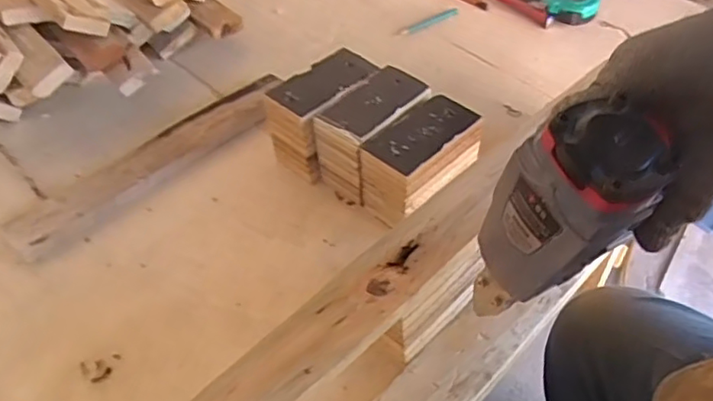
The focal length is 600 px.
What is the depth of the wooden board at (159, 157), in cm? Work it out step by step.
Opposite edges: (9, 243), (279, 80)
Real span: about 34.6 cm
Apparent span = sqrt((279 - 9)^2 + (243 - 80)^2) = 315 px
Depth = focal length * real span / apparent span = 600 * 34.6 / 315 = 65.9 cm
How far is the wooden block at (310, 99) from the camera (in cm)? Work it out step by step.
Opposite edges: (346, 48), (282, 164)
Real span: about 14.4 cm
Apparent span = sqrt((346 - 282)^2 + (164 - 48)^2) = 132 px
Depth = focal length * real span / apparent span = 600 * 14.4 / 132 = 65.5 cm
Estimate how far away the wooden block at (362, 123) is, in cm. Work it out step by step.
Opposite edges: (397, 68), (326, 185)
Real span: about 14.4 cm
Apparent span = sqrt((397 - 326)^2 + (185 - 68)^2) = 137 px
Depth = focal length * real span / apparent span = 600 * 14.4 / 137 = 63.1 cm
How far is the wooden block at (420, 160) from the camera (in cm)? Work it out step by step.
Opposite edges: (362, 205), (477, 113)
Real span: about 15.2 cm
Apparent span = sqrt((477 - 362)^2 + (205 - 113)^2) = 147 px
Depth = focal length * real span / apparent span = 600 * 15.2 / 147 = 62.0 cm
